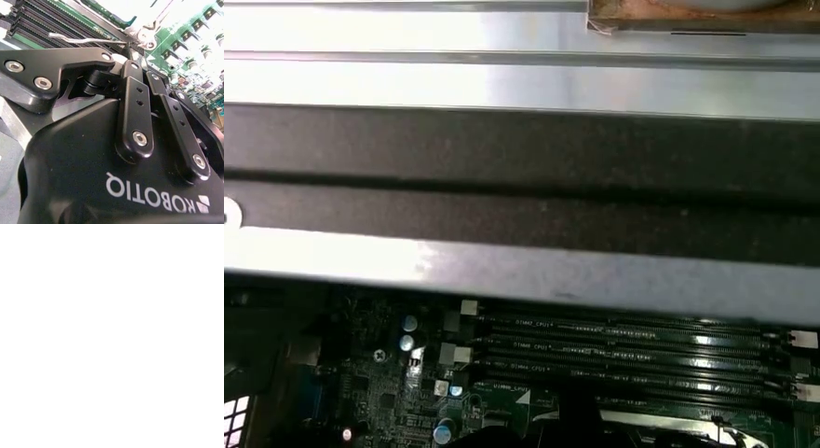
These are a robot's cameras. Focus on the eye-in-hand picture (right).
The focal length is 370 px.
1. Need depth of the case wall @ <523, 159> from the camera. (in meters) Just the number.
0.037
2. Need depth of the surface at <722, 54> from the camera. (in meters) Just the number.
0.221
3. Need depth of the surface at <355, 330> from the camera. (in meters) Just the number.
0.187
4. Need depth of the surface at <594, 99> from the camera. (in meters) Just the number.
0.225
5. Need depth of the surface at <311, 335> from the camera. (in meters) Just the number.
0.164
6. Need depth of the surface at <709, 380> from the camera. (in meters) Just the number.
0.164
